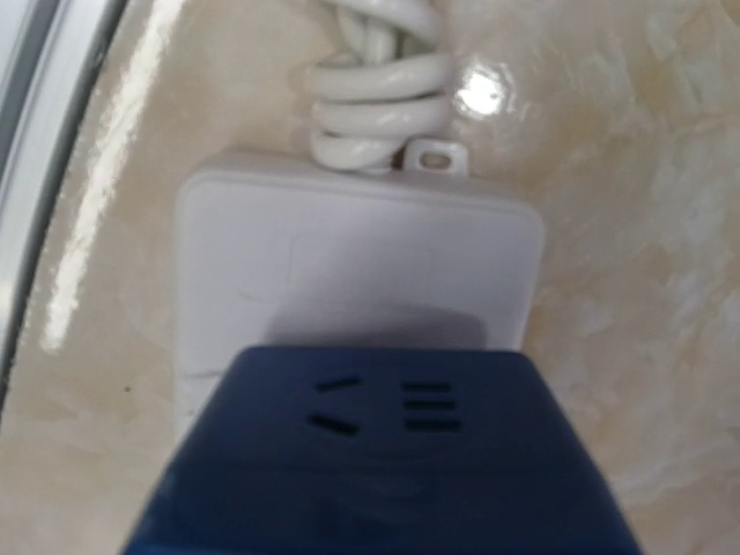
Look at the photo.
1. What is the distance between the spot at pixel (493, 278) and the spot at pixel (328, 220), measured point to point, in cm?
3.6cm.
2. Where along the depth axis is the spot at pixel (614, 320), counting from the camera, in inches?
5.8in.
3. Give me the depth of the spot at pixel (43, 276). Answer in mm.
134mm.
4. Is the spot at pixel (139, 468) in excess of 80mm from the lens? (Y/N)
Y.
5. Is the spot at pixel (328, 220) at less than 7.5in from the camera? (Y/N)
Y.
